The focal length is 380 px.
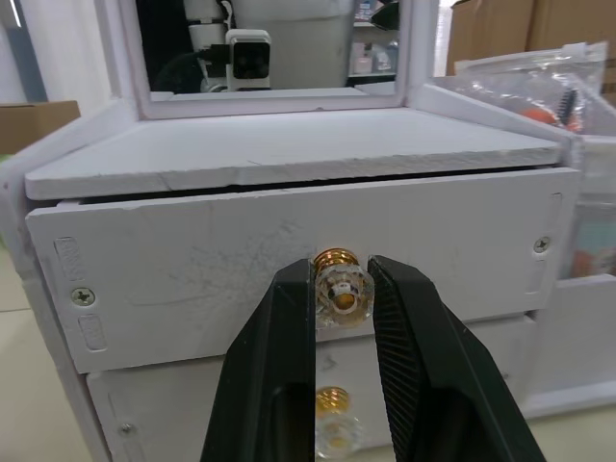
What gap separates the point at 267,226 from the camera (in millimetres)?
101

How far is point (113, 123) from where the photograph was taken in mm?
165

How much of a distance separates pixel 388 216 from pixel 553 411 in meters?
0.130

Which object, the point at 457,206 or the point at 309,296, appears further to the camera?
the point at 457,206

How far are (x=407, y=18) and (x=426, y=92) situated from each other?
0.137 feet

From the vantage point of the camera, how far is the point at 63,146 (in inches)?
4.52

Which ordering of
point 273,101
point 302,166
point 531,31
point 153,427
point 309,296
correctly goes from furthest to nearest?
point 531,31 → point 273,101 → point 153,427 → point 302,166 → point 309,296

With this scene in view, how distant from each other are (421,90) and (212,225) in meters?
0.158

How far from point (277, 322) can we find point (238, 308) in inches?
1.63

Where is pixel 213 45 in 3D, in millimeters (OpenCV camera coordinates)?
(-48, -98, 201)

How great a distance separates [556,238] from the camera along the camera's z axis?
0.119 meters

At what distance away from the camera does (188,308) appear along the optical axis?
105 mm

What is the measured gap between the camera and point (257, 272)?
10.4cm

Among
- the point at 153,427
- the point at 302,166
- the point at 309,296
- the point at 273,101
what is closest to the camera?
the point at 309,296

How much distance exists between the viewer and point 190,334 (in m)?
0.108

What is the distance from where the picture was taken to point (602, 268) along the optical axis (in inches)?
6.29

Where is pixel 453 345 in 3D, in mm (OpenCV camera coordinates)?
(26, 20, 64)

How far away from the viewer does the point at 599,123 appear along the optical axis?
219 mm

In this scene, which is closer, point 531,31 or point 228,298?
point 228,298

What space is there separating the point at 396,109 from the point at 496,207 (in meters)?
0.121

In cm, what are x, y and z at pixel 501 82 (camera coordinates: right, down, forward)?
(14.2, -10.5, 26.8)

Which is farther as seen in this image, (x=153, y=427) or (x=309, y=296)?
(x=153, y=427)
